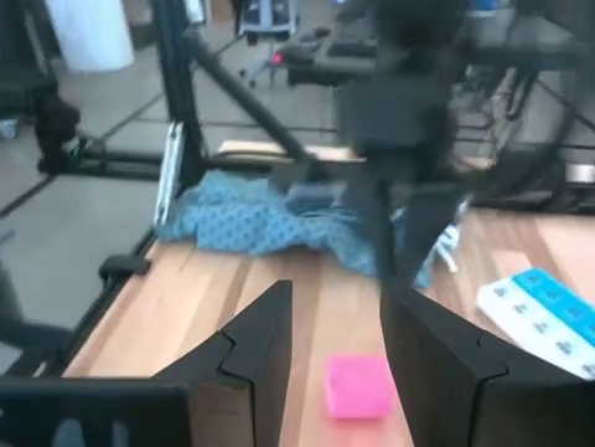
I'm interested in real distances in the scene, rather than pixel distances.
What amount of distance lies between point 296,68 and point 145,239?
724 millimetres

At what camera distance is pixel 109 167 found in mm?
711

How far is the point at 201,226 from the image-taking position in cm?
52.7

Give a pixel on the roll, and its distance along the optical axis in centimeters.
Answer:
(356, 381), 36.3 centimeters

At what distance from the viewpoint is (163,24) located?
539 millimetres

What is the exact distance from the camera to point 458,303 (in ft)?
1.507

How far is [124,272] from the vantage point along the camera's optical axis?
0.500m

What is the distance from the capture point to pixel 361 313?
449 mm

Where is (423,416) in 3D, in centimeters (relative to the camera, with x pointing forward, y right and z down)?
(7.8, 2.5, 3.8)

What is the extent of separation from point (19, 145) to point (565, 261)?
339.3 cm

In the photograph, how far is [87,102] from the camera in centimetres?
372.3

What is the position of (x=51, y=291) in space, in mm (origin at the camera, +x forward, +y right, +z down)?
(1677, -1036, 284)

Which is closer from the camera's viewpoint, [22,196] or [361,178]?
[361,178]

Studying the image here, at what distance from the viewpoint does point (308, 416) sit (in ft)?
1.153

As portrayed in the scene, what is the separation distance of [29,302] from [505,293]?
1.798 m

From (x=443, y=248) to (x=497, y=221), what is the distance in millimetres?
147

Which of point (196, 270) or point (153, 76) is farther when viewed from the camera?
point (153, 76)

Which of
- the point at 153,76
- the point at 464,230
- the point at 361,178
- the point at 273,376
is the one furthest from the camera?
the point at 153,76
